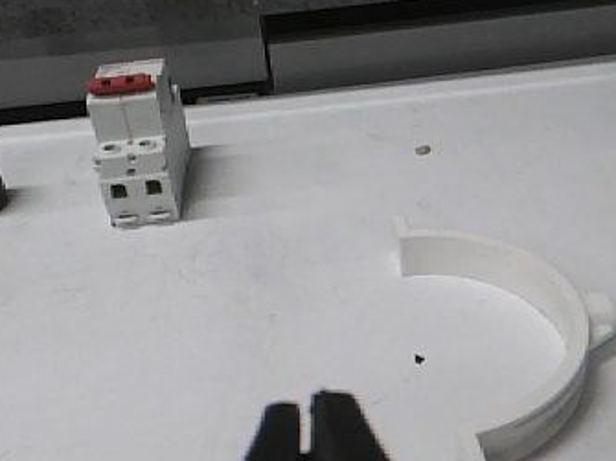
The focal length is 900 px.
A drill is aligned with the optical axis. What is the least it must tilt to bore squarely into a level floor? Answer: Approximately 56°.
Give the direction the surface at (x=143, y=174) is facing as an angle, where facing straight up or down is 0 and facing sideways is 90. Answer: Approximately 89°.
